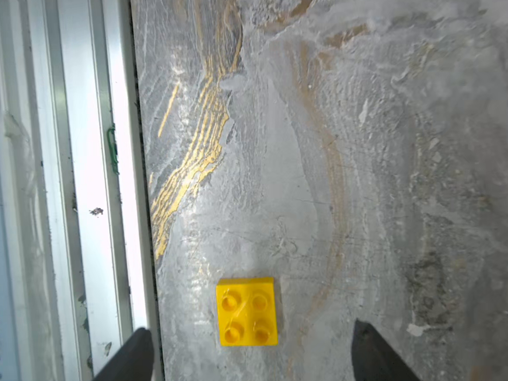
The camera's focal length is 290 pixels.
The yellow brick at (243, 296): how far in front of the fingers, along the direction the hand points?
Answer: About 2.0 inches
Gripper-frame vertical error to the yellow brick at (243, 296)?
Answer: 1.4 inches down
